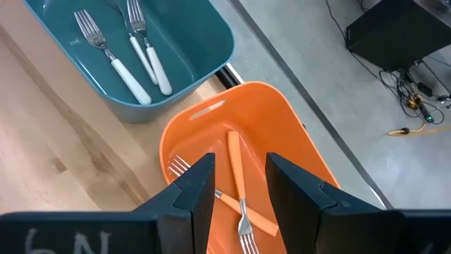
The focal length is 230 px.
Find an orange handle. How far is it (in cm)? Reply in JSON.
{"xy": [234, 136], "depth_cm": 39.4}
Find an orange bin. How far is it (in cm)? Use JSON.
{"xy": [249, 109], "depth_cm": 36.0}
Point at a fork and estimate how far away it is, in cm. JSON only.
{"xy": [89, 29], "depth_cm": 34.8}
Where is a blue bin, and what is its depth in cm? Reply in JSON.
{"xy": [190, 36], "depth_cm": 37.4}
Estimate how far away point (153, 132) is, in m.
0.35
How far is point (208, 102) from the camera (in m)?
0.28
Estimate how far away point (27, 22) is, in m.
0.33
